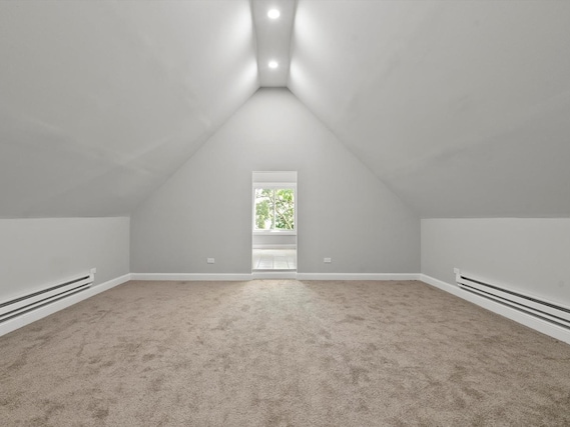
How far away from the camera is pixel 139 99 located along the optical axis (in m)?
2.61

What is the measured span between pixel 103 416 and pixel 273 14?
4.09 meters

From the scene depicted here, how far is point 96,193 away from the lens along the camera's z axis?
338cm

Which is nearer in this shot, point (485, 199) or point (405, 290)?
point (485, 199)

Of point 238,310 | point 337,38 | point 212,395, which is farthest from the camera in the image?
point 238,310

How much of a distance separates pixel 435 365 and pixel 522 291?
1.79 m

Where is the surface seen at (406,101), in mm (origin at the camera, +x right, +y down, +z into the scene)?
(1204, -1122, 2790)

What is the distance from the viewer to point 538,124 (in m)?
1.91

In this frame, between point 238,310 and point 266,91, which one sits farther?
point 266,91

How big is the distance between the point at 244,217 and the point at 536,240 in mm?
3928

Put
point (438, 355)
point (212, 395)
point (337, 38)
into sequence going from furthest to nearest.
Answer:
point (337, 38), point (438, 355), point (212, 395)

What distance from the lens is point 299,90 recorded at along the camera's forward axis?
4.74 metres

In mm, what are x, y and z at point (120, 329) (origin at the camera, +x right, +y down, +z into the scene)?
(-1728, 1218, 2779)

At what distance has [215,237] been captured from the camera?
4.96 metres

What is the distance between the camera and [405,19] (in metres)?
2.09

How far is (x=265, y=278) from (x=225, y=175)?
2057 millimetres

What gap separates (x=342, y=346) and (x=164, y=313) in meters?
2.14

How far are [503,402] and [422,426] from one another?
0.65 m

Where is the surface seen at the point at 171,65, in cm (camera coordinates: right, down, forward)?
(-113, -147, 266)

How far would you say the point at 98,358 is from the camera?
218 cm

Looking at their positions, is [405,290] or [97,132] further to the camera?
[405,290]

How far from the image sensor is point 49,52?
61.6 inches

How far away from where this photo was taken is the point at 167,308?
11.3 ft
